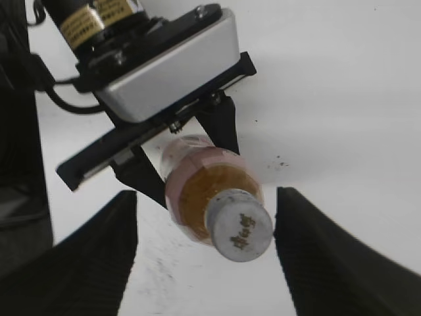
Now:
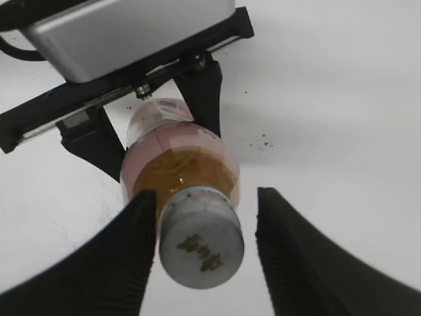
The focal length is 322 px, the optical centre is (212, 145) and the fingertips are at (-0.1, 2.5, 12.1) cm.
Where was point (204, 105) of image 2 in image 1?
[223, 132]
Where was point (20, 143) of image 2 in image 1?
[81, 182]
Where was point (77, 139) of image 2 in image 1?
[128, 173]
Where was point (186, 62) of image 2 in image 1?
[205, 100]
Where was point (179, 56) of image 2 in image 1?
[199, 96]
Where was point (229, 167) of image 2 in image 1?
[252, 176]
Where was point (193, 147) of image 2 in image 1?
[220, 163]
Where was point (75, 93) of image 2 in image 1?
[122, 136]
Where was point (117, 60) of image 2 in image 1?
[164, 101]
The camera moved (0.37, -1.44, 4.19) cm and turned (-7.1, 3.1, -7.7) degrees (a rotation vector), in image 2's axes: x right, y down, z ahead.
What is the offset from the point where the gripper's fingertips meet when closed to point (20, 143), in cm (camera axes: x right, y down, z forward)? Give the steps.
In image 1: (81, 182)
Lens distortion: small
With the camera's turn undone = (81, 182) rotated by (7.1, -3.1, 7.7) degrees = (60, 123)
Disparity in x = 60 - 20 = 40 px
Pixels from centre = 60 - 212 = -152 px
Depth = (focal length × move right - pixels from centre × move ahead) / disparity = (322 × 0.37 - (-152) × 4.19) / 40 = (119.14 - (-636.88)) / 40 = 756.02 / 40 = 18.9 cm
Right of the camera = (x - centre x) × depth / focal length = (20 - 212) × 18.9 / 322 = -11.3 cm
Down from the camera = (y - centre y) × depth / focal length = (143 - 145) × 18.9 / 322 = -0.1 cm
From the fingertips = (right, down, depth) - fingertips = (-11.3, -0.1, 18.9) - (-0.1, 2.5, 12.1) = (-11.2, -2.6, 6.8) cm
Between the fingers? no
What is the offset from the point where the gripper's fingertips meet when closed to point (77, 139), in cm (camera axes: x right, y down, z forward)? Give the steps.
In image 1: (128, 173)
Lens distortion: small
With the camera's turn undone = (128, 173) rotated by (7.1, -3.1, 7.7) degrees = (109, 120)
Disparity in x = 109 - 77 = 32 px
Pixels from centre = 109 - 212 = -103 px
Depth = (focal length × move right - pixels from centre × move ahead) / disparity = (322 × 0.37 - (-103) × 4.19) / 32 = (119.14 - (-431.57)) / 32 = 550.71 / 32 = 17.2 cm
Right of the camera = (x - centre x) × depth / focal length = (77 - 212) × 17.2 / 322 = -7.2 cm
Down from the camera = (y - centre y) × depth / focal length = (139 - 145) × 17.2 / 322 = -0.3 cm
From the fingertips = (right, down, depth) - fingertips = (-7.2, -0.3, 17.2) - (-0.1, 2.5, 12.1) = (-7.1, -2.8, 5.1) cm
Between the fingers? no
